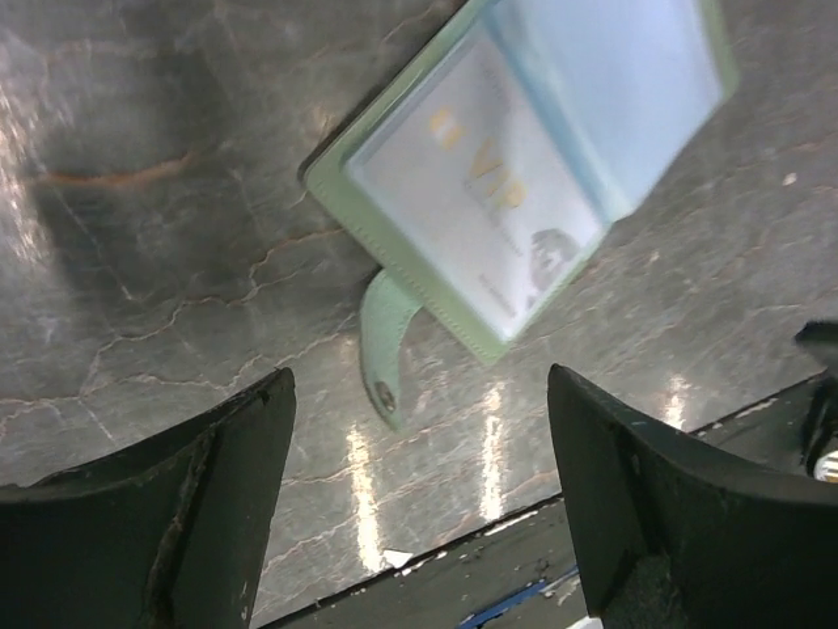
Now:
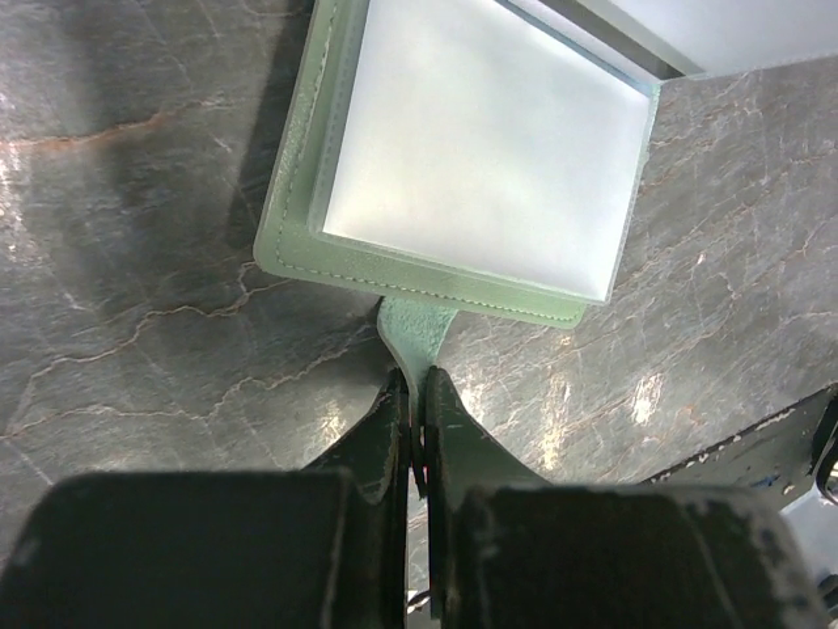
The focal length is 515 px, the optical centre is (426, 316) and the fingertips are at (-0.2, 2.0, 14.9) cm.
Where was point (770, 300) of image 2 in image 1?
[733, 293]
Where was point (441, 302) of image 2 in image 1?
[413, 293]
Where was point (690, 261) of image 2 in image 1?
[644, 258]
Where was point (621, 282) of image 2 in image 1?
[579, 277]
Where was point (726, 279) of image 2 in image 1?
[682, 274]
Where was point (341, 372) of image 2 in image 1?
[333, 353]
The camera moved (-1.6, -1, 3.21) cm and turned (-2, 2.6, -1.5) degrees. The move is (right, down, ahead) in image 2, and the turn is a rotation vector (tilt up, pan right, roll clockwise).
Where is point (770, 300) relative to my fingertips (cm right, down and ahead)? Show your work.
Match in image 1: (733, 293)
Lens distortion: small
Without the rotation = (733, 293) rotated by (2, -2.6, 1.5) degrees = (703, 283)
Parallax in x = 703 - 770 = -67 px
Pixels from centre = 703 - 426 = 277 px
Depth = (focal length × move right - pixels from centre × move ahead) / parallax = (515 × (-1.6) - 277 × 3.21) / (-67) = (-824 - 889.17) / (-67) = -1713.17 / (-67) = 25.6 cm
Right of the camera ≈ 17.3 cm
Down from the camera ≈ -0.8 cm
Offset = (right, down, depth) - fingertips = (17.3, -0.8, 25.6) - (-0.2, 2.0, 14.9) = (17.5, -2.8, 10.7) cm
Would the fingertips close on that exact spot? no
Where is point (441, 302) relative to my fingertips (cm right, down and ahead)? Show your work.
Match in image 1: (413, 293)
Lens distortion: small
Without the rotation = (413, 293) rotated by (2, -2.6, 1.5) degrees = (390, 274)
Parallax in x = 390 - 441 = -51 px
Pixels from centre = 390 - 426 = -36 px
Depth = (focal length × move right - pixels from centre × move ahead) / parallax = (515 × (-1.6) - (-36) × 3.21) / (-51) = (-824 - (-115.56)) / (-51) = -708.44 / (-51) = 13.9 cm
Right of the camera = (x - centre x) × depth / focal length = (441 - 426) × 13.9 / 515 = 0.4 cm
Down from the camera = (y - centre y) × depth / focal length = (302 - 316) × 13.9 / 515 = -0.4 cm
Offset = (right, down, depth) - fingertips = (0.4, -0.4, 13.9) - (-0.2, 2.0, 14.9) = (0.6, -2.4, -1.0) cm
Would the fingertips close on that exact spot? no
